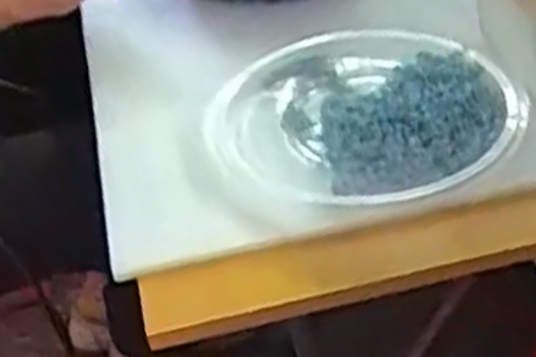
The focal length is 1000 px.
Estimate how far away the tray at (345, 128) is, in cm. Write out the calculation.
Edges: (202, 117), (526, 117)
True size ≈ 24.3 cm
Size in the image = 526 − 202 = 324 px
Distance from the camera = focal length × true size / size in the image = 1000 × 24.3 / 324 = 75.0 cm
